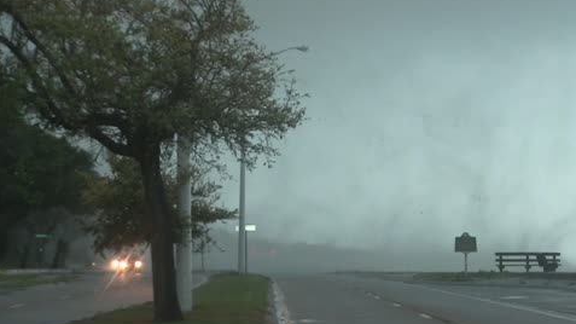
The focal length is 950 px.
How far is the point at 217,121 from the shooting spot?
20.0m

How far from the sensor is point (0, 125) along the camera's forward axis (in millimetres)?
20569

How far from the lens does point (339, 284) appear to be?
2086 inches

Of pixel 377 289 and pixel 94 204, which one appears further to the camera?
pixel 377 289

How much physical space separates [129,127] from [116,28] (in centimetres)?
233

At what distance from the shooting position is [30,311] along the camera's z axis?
103 ft

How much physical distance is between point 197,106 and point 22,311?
1481 cm

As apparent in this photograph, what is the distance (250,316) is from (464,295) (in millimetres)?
16614

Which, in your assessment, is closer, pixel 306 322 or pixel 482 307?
pixel 306 322

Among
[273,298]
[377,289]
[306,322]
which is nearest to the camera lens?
[306,322]

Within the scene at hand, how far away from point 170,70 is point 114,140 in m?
2.98

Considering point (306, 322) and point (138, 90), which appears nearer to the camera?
point (138, 90)

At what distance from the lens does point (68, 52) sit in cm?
1893

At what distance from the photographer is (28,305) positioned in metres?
35.4

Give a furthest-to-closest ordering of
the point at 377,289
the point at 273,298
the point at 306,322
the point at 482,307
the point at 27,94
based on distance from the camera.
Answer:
the point at 377,289, the point at 273,298, the point at 482,307, the point at 306,322, the point at 27,94

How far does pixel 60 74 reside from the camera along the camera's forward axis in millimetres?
18880

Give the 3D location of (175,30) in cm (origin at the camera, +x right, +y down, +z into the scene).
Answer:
(-232, -271, 1969)

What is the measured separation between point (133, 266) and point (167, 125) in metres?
60.5

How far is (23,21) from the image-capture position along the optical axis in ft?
60.7

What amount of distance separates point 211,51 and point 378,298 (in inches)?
753

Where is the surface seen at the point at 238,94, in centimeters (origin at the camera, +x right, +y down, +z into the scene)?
(-105, -142, 2015)

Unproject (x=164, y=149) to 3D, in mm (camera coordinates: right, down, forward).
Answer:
(-2952, -305, 22854)

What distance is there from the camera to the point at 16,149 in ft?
236
